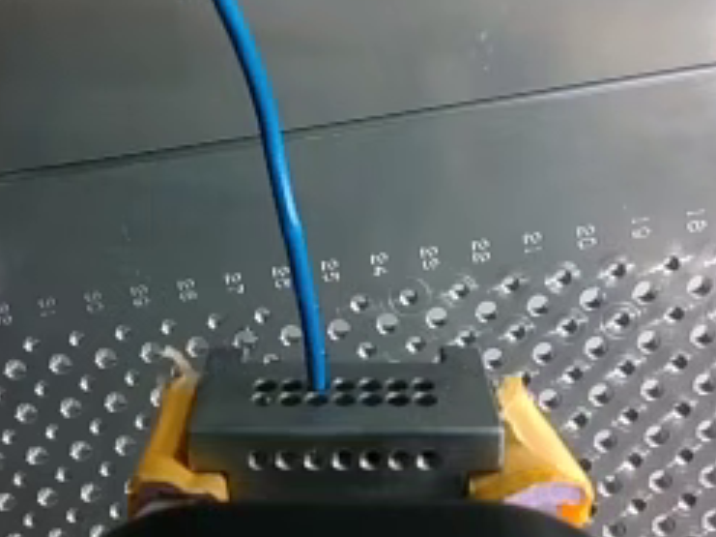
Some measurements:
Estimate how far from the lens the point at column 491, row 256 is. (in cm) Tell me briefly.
About 34.3 cm.

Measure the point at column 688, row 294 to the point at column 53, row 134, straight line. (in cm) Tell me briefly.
Approximately 25.5 cm.

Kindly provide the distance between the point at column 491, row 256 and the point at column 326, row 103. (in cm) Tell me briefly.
8.7 cm

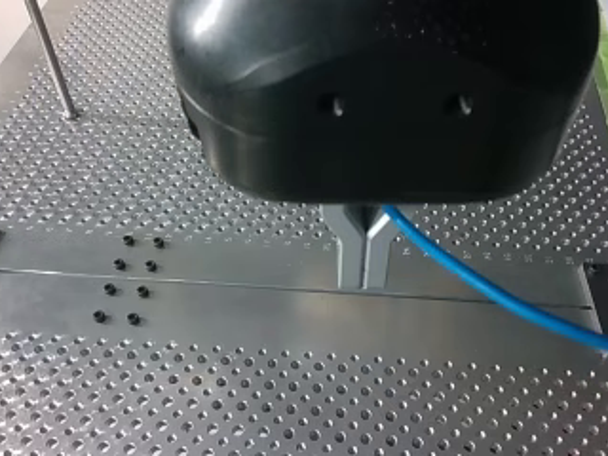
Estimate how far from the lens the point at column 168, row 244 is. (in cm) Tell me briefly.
About 58.0 cm.

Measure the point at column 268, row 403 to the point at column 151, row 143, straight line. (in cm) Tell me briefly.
Approximately 35.8 cm.

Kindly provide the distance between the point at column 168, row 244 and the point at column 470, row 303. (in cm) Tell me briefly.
29.9 cm

